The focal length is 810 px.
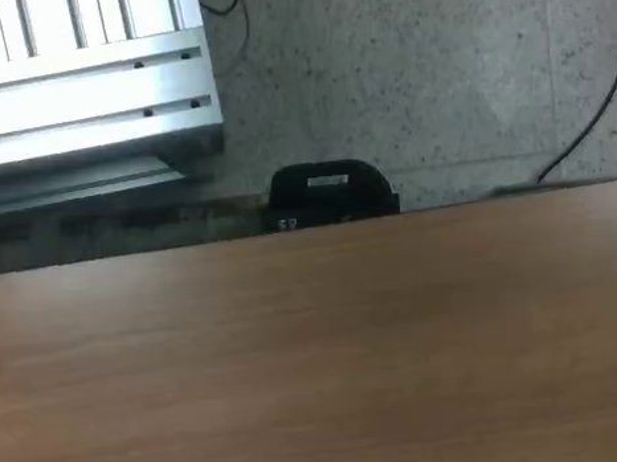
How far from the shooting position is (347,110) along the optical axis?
1.282 m

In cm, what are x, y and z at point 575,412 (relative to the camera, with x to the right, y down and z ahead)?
(19.2, 13.1, 59.4)

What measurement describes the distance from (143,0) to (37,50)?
0.074 meters

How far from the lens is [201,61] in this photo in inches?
20.28

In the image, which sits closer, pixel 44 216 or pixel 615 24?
pixel 44 216

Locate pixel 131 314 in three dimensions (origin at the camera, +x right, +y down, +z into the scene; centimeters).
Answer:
(-12.4, 5.8, 56.0)

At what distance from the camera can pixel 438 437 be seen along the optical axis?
58.5 centimetres

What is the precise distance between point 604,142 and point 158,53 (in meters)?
1.001

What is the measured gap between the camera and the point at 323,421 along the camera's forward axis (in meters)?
0.576

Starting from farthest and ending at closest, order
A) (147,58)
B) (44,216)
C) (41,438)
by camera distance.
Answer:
(44,216) → (41,438) → (147,58)

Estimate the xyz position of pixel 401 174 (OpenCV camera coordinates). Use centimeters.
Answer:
(14.8, -9.0, 129.8)

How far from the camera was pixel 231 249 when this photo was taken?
565 mm

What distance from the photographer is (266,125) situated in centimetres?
127.0

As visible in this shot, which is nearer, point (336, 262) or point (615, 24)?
point (336, 262)

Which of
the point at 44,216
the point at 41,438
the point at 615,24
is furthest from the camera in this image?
the point at 615,24

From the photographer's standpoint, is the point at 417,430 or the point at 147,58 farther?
the point at 417,430

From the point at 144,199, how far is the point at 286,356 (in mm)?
738

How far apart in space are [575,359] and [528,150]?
2.550 feet

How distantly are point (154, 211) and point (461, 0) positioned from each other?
0.580m

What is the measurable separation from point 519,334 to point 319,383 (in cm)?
14.8

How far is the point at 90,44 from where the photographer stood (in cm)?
51.5

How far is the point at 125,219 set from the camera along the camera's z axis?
1.255 meters

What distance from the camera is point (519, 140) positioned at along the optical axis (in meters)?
1.318
